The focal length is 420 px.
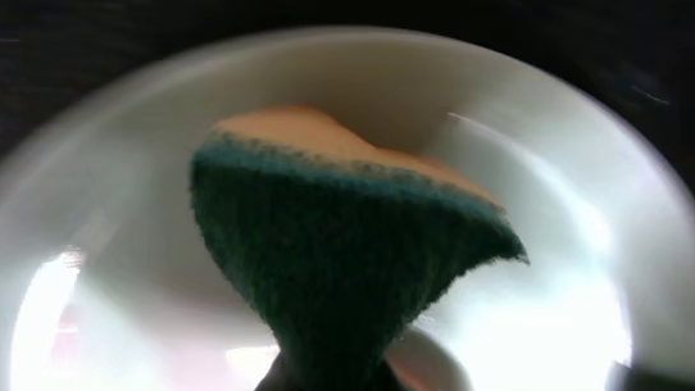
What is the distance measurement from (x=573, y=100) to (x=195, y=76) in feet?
0.301

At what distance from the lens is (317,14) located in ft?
0.302

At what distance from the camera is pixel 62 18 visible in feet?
0.270

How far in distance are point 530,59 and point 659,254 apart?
7.1 centimetres

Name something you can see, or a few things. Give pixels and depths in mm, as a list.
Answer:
- sponge (340, 273): 82 mm

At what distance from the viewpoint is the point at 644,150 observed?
0.376ft

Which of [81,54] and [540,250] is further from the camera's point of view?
[540,250]

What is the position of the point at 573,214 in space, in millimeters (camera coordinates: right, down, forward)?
(61, 5, 115)

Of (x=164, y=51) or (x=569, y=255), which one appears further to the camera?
(x=569, y=255)

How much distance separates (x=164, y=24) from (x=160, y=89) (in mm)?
13

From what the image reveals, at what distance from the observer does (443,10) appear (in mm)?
97

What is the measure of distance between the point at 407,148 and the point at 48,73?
8.1cm

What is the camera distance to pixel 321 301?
81mm

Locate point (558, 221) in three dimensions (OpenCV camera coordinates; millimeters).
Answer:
(57, 7, 115)

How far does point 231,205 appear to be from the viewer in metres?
0.088

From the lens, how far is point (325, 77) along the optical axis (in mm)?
97

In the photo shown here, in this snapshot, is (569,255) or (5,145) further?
(569,255)

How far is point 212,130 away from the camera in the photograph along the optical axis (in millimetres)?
94
